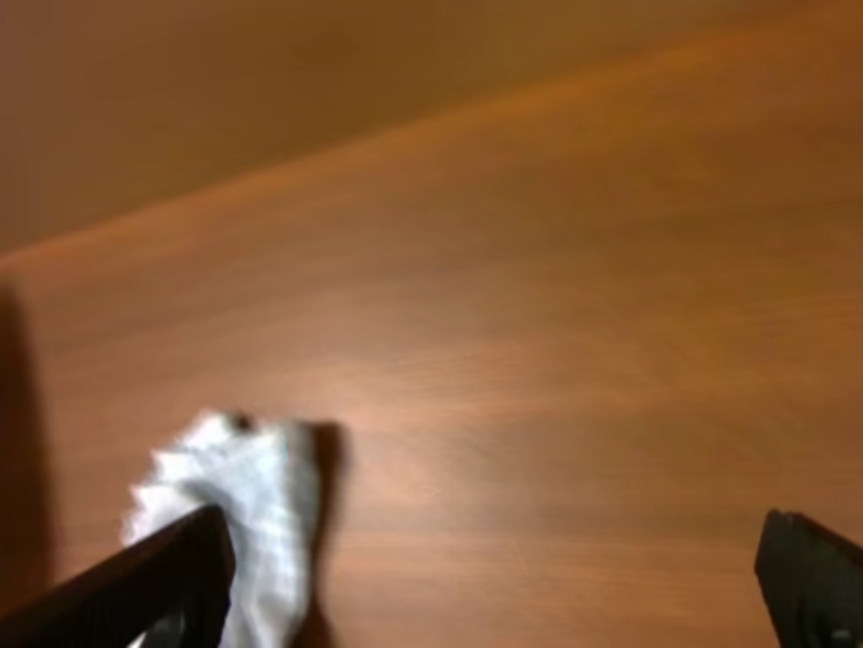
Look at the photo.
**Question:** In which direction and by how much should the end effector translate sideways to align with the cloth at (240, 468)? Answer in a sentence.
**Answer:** Centering the tool tip on the cloth at (240, 468) calls for a sideways translation of 14.9 centimetres left.

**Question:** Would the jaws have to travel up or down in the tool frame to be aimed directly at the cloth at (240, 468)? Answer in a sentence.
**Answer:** For pointing at the cloth at (240, 468), the required vertical shift in the gripper's own frame is down.

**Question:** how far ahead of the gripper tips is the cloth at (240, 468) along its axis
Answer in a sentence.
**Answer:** The forward offset of the cloth at (240, 468) from the gripper's fingertips along the tool axis is 18.3 centimetres.

